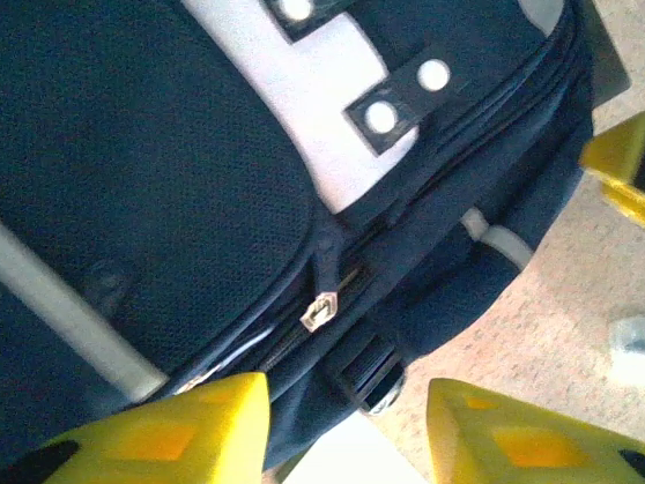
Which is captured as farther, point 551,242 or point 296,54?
point 551,242

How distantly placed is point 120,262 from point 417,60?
0.503ft

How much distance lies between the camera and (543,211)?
0.23 m

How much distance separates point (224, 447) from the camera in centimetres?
6.6

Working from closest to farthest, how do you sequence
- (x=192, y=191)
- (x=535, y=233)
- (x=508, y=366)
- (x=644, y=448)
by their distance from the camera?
(x=644, y=448)
(x=192, y=191)
(x=535, y=233)
(x=508, y=366)

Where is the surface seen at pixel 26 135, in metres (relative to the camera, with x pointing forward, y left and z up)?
(0.147, 0.096, 0.034)

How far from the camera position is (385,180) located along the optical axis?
197 millimetres

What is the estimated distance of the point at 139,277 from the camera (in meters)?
0.15

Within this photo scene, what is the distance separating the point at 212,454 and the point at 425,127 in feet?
0.58

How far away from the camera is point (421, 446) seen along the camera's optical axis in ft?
0.83

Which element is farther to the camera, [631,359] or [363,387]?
[631,359]

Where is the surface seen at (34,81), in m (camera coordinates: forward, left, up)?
(0.149, 0.094, 0.053)

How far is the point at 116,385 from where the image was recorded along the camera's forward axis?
0.476 ft

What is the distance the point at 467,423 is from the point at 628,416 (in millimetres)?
322

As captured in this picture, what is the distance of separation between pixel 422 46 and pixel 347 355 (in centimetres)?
14.6

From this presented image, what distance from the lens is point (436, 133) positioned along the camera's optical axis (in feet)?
0.68

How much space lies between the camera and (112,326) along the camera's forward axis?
0.15 m
